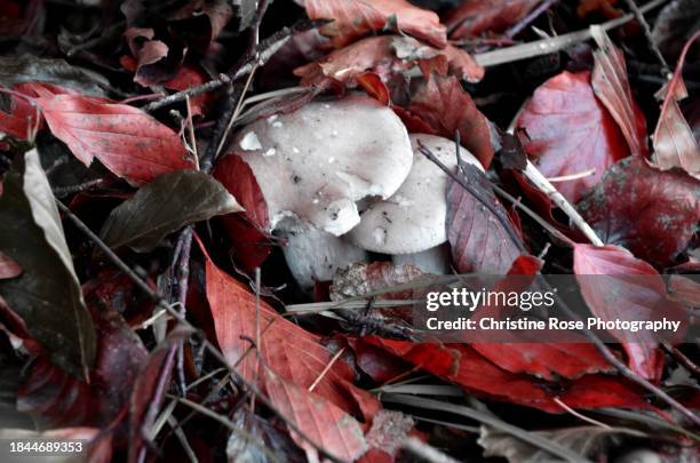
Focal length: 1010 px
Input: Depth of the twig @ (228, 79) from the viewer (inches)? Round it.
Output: Approx. 15 in
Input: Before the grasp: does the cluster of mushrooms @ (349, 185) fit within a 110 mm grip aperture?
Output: Yes
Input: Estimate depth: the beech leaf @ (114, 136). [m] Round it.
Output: Approx. 0.34 m
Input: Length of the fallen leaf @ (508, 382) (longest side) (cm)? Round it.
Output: Approx. 9 cm
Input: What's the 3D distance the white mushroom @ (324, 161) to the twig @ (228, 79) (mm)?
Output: Approx. 51 mm
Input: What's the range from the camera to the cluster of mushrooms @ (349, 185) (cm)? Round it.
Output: Approx. 35 cm
